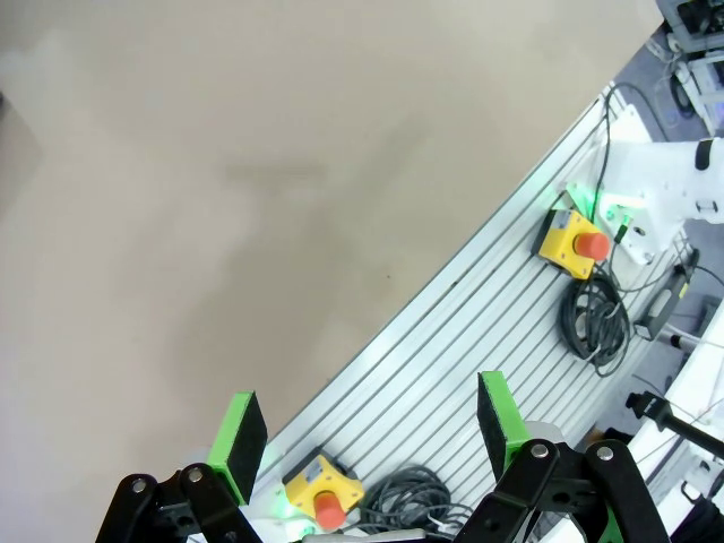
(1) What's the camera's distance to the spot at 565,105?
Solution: 0.388 meters.
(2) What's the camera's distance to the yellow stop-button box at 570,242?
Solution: 0.511 meters.
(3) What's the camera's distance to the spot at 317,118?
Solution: 0.324 meters.
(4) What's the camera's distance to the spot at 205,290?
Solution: 0.323 meters.
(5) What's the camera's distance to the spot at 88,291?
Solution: 0.295 meters.
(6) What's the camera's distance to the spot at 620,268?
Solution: 0.604 meters.
